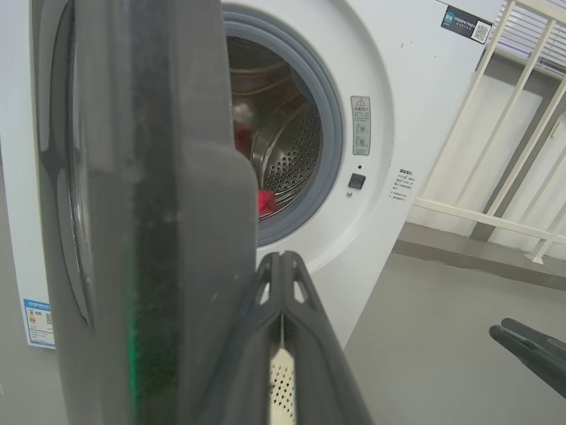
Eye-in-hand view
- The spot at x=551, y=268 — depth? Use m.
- approx. 1.474 m
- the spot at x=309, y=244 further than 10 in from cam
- yes
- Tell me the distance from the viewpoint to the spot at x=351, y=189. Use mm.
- approx. 472 mm
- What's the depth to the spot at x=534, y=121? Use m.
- approx. 1.339 m
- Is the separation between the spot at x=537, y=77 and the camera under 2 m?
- yes
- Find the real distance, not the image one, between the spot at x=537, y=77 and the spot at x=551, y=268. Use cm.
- approx. 87.8 cm
